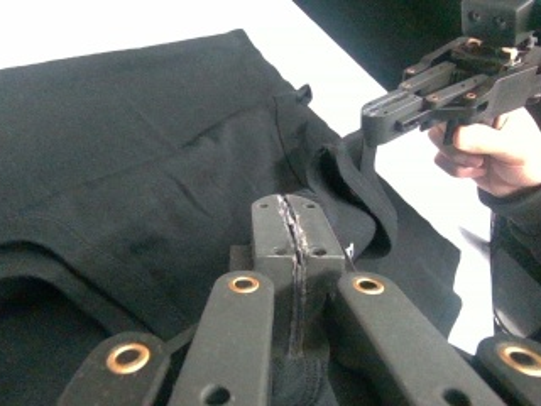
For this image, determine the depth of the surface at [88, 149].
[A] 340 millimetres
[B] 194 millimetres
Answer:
B
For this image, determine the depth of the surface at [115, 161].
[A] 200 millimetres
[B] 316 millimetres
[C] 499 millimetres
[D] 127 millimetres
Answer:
A
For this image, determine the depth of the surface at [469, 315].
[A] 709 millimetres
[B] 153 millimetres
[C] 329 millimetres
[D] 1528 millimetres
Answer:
C
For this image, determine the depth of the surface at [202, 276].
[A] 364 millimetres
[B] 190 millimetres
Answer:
B
